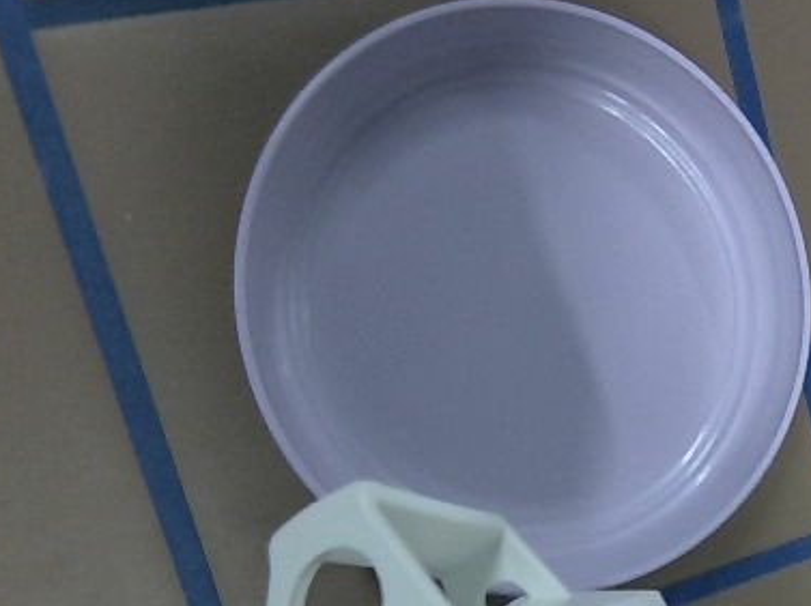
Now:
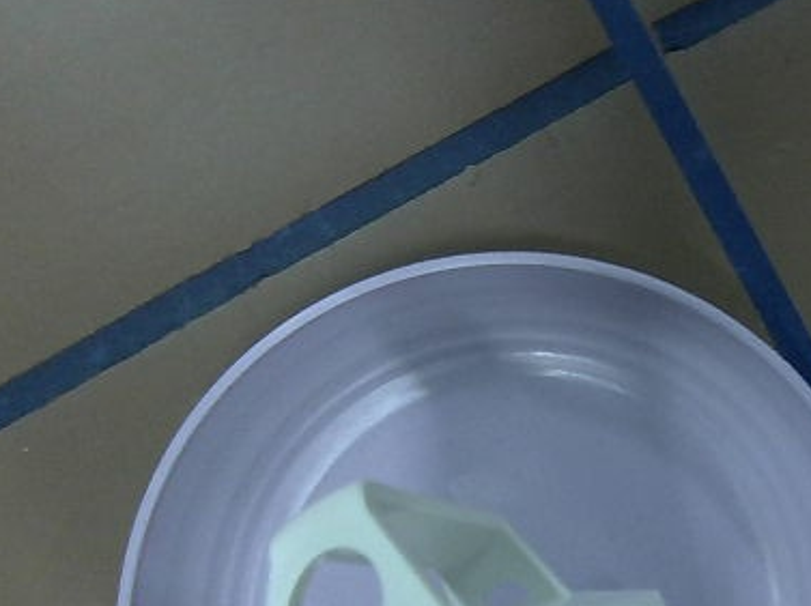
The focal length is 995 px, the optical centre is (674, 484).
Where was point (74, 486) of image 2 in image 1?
[200, 86]
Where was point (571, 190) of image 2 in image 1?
[642, 6]
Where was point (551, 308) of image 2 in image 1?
[619, 78]
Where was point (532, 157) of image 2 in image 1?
out of view
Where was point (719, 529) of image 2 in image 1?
[687, 284]
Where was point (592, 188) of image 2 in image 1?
[657, 11]
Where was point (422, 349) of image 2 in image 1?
[517, 75]
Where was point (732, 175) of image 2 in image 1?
[751, 40]
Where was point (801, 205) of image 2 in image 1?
[790, 78]
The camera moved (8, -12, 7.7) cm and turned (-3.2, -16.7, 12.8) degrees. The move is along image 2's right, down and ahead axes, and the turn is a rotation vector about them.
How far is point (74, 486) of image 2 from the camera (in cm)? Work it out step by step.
In image 1: (200, 86)
Lens distortion: small
Corrected for the turn = (200, 86) rotated by (3.2, 16.7, -12.8) degrees = (439, 139)
Disparity in x = 439 − 74 = 365 px
Pixels from centre = 439 − 674 = -235 px
Depth = (focal length × move right − pixels from centre × move ahead) / disparity = (995 × 8 − (-235) × 7.7) / 365 = (7960 − (-1809.5)) / 365 = 9769.5 / 365 = 26.8 cm
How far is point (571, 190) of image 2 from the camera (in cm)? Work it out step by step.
In image 1: (642, 6)
Lens distortion: small
Corrected for the turn = (642, 6) rotated by (3.2, 16.7, -12.8) degrees = (820, -87)
Disparity in y = -87 − 190 = -277 px
Pixels from centre = -87 − 484 = -571 px
Depth = (focal length × move down − pixels from centre × move ahead) / disparity = (995 × (-12) − (-571) × 7.7) / (-277) = (-11940 − (-4396.7)) / (-277) = -7543.3 / (-277) = 27.2 cm
